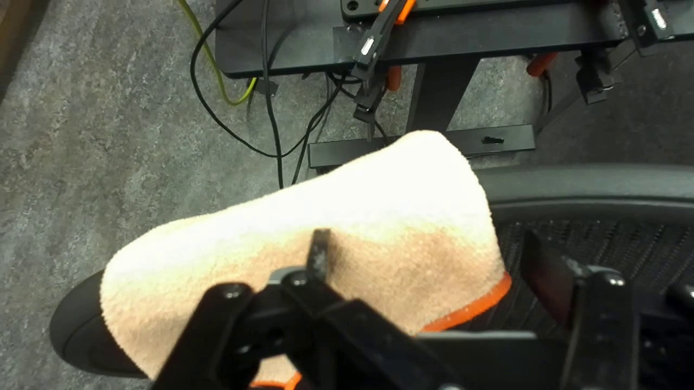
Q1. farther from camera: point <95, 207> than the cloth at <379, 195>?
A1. Yep

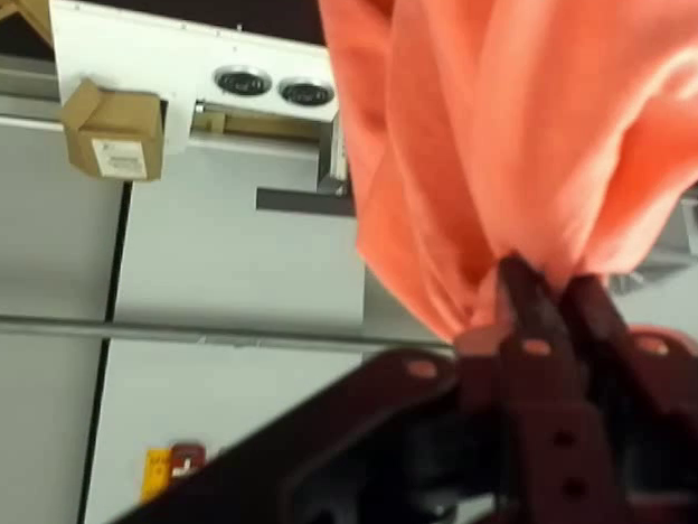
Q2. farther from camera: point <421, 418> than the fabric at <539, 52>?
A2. Nope

